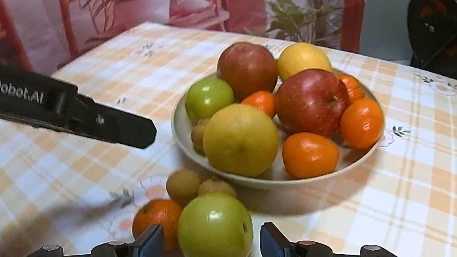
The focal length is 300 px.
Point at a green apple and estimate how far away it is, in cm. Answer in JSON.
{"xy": [215, 223], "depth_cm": 13.7}
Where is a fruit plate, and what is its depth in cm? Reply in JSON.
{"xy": [182, 129], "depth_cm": 27.2}
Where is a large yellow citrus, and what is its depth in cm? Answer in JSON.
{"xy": [297, 57], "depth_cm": 27.8}
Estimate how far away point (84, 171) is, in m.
0.28
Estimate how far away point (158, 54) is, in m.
0.47
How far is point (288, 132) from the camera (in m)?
0.27
